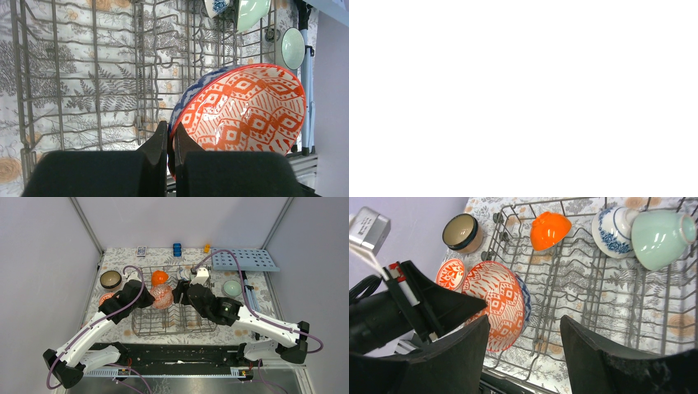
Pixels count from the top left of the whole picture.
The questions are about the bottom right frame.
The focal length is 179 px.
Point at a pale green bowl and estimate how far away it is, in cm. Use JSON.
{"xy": [657, 238], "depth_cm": 31.2}
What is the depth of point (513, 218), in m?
0.594
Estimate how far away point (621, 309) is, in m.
0.389
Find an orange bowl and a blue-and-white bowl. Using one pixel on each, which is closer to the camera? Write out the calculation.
Orange bowl: pixel (549, 230), depth ≈ 42.7 cm
Blue-and-white bowl: pixel (612, 231), depth ≈ 35.3 cm
Comparison: 35.3 < 42.7
Closer: blue-and-white bowl
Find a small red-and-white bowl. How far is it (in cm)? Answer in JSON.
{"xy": [451, 274], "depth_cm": 59.8}
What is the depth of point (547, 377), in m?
0.412
